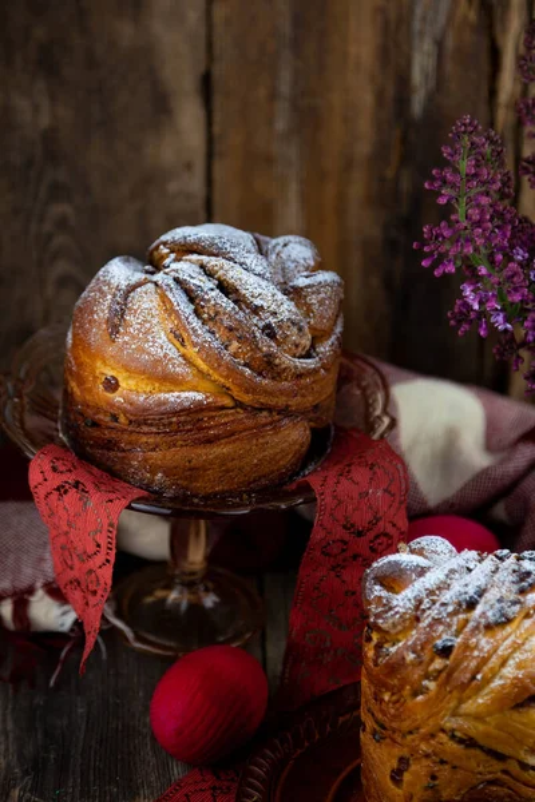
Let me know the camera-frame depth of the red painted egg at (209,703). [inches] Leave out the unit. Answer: 27.2
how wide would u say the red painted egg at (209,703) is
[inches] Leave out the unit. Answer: 1.9
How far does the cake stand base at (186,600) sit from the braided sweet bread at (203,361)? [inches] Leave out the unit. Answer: 7.4
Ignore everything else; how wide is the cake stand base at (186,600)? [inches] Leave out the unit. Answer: 3.0
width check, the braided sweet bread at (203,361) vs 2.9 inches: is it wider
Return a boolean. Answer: true
